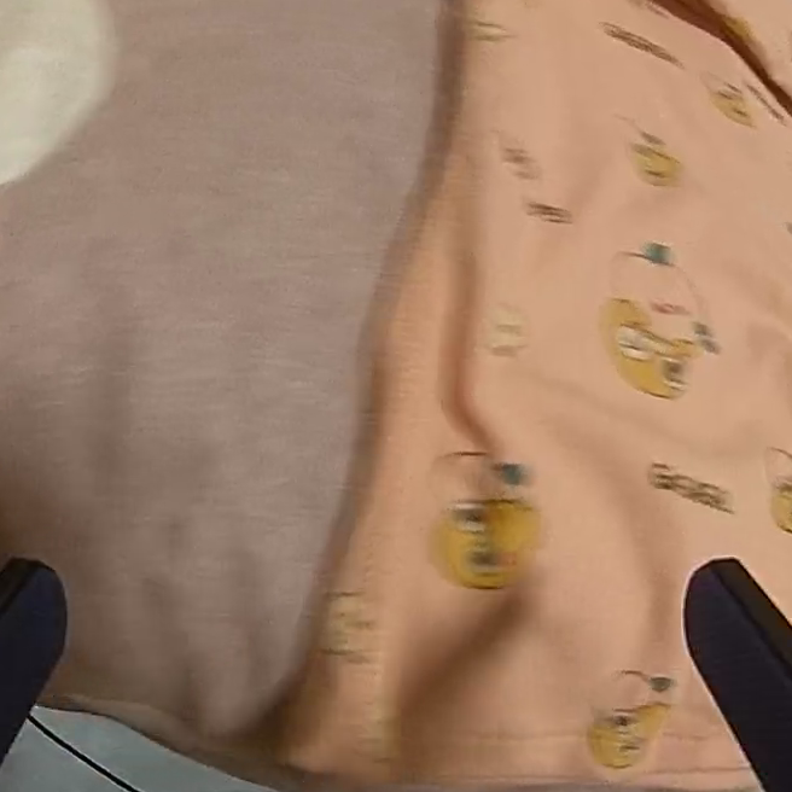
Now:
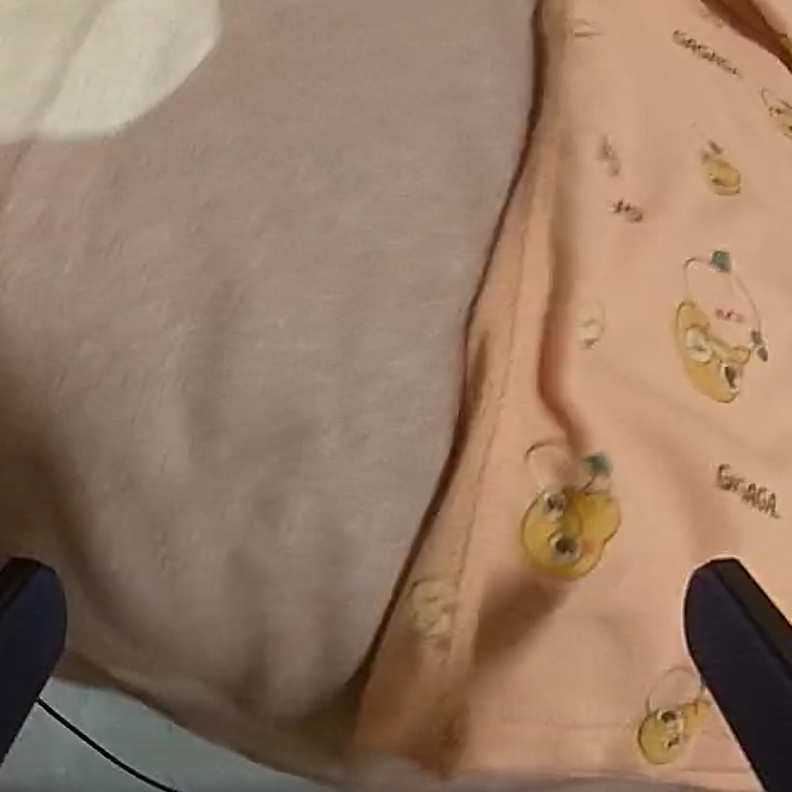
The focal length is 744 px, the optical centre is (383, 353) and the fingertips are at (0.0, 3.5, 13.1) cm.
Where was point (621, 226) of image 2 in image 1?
[541, 228]
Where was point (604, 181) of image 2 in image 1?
[515, 184]
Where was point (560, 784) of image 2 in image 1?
[517, 791]
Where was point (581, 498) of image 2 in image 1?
[494, 507]
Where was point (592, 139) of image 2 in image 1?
[497, 143]
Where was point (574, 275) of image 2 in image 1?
[480, 283]
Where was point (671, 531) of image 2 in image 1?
[603, 534]
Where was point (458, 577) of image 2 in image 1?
[374, 593]
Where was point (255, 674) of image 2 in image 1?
[188, 693]
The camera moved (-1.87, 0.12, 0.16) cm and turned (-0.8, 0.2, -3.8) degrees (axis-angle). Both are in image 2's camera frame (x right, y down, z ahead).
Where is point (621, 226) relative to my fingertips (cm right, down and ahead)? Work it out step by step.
In image 1: (541, 228)
Lens distortion: too large to triangulate
Depth ≈ 17.1 cm
Right of the camera ≈ 5.7 cm
Down from the camera ≈ -3.1 cm
From the fingertips = (right, down, depth) − fingertips = (5.7, -3.1, 17.1) − (0.0, 3.5, 13.1) = (5.7, -6.6, 4.0) cm
Between the fingers? no
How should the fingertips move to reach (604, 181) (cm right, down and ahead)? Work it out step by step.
In image 1: (515, 184)
Lens distortion: too large to triangulate
Depth ≈ 16.3 cm
Right of the camera ≈ 5.1 cm
Down from the camera ≈ -4.0 cm
From the fingertips = (right, down, depth) − fingertips = (5.1, -4.0, 16.3) − (0.0, 3.5, 13.1) = (5.1, -7.5, 3.2) cm
Between the fingers? no
